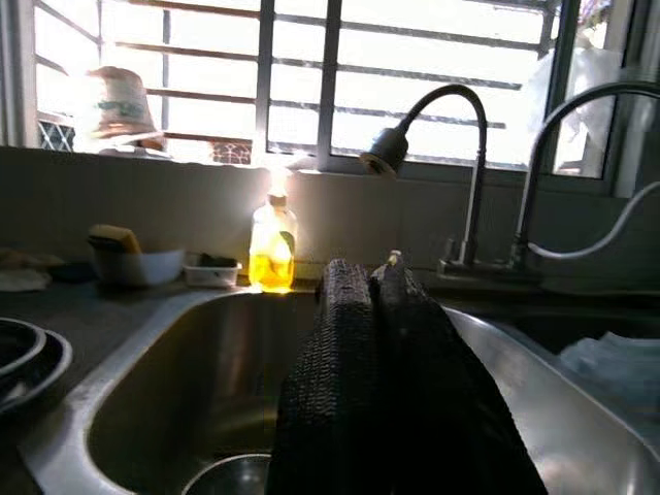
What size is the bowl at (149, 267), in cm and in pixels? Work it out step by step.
Real size ~ 12.2 cm
Opposite edges: (94, 267), (180, 268)
Size in pixels = sqrt((180 - 94)**2 + (268 - 267)**2) = 86 px
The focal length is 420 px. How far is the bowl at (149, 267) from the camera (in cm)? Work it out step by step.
Distance = focal length * real size / size in pixels = 420 * 12.2 / 86 = 59.6 cm
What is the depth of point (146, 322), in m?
0.513
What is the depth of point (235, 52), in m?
0.886
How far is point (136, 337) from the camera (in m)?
0.456
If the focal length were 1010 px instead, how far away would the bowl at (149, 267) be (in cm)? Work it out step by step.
Distance = focal length * real size / size in pixels = 1010 * 12.2 / 86 = 143.3 cm
